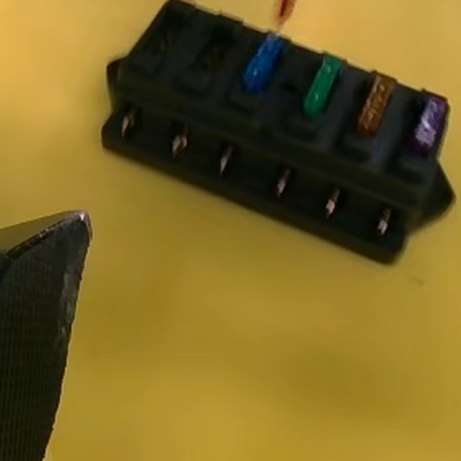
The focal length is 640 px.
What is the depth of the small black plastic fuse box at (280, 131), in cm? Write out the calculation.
Real size: about 4.8 cm
Opposite edges: (252, 207), (311, 51)
Size in the image = sqrt((311 - 252)^2 + (207 - 51)^2) = 167 px
Distance from the camera = focal length * real size / size in the image = 640 * 4.8 / 167 = 18.4 cm
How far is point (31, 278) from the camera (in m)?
0.077
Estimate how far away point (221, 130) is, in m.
0.177
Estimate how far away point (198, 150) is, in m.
0.187
